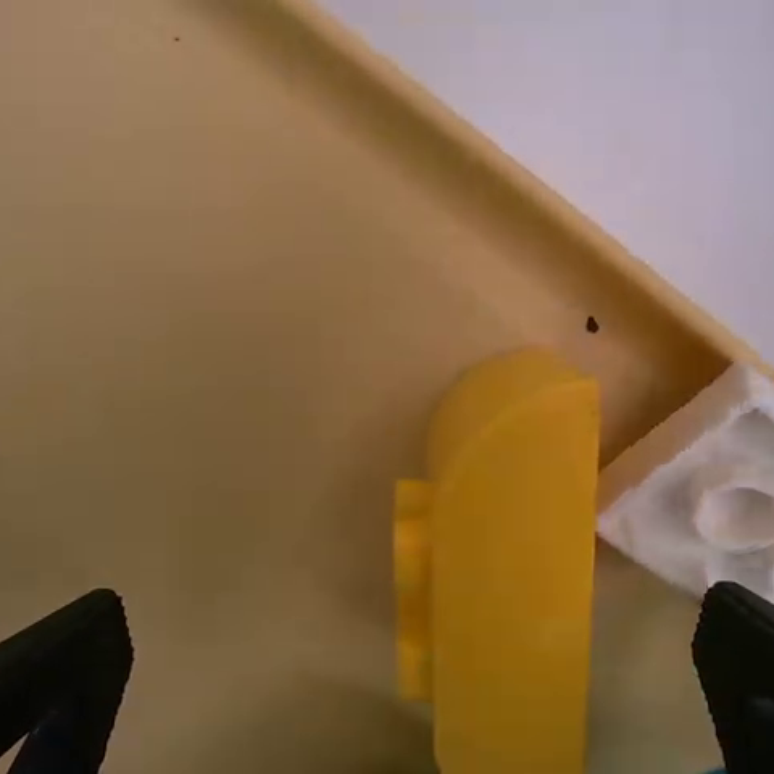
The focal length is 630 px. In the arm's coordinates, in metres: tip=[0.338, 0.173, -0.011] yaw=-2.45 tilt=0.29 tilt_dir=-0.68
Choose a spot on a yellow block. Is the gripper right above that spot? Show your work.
Yellow block: pixel (511, 582)
Spot straight below the gripper: (415, 621)
Gap right in the image ≈ 0.012 m
Gap up in the image ≈ 0.013 m
Image right, in the arm's axes = (cos(yaw), sin(yaw)) = (cos(-2.45), sin(-2.45)) = (-0.770, -0.638)
Image up, in the arm's axes = (-sin(yaw), cos(yaw)) = (0.638, -0.770)
Move = gap right * image right + gap up * image up = 0.012 * (-0.770, -0.638) + 0.013 * (0.638, -0.770) = (-0.001, -0.018) m
Goal = tip + move = (0.338, 0.173) + (-0.001, -0.018) = (0.337, 0.155) m
Length of the move = sqrt((-0.001)^2 + (-0.018)^2) = 0.018 m
Lined up (within 0.02 m)? 0.018 < 0.02, so yes
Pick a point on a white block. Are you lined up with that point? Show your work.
White block: pixel (753, 468)
Spot straight below the gripper: (415, 621)
Gap right in the image ≈ 0.049 m
Gap up in the image ≈ 0.023 m
Image right, in the arm's axes = (cos(yaw), sin(yaw)) = (cos(-2.45), sin(-2.45)) = (-0.770, -0.638)
Image up, in the arm's axes = (-sin(yaw), cos(yaw)) = (0.638, -0.770)
Move = gap right * image right + gap up * image up = 0.049 * (-0.770, -0.638) + 0.023 * (0.638, -0.770) = (-0.023, -0.049) m
Goal = tip + move = (0.338, 0.173) + (-0.023, -0.049) = (0.315, 0.124) m
Length of the move = sqrt((-0.023)^2 + (-0.049)^2) = 0.054 m
Lined up (within 0.02 m)? 0.054 >= 0.02, so no
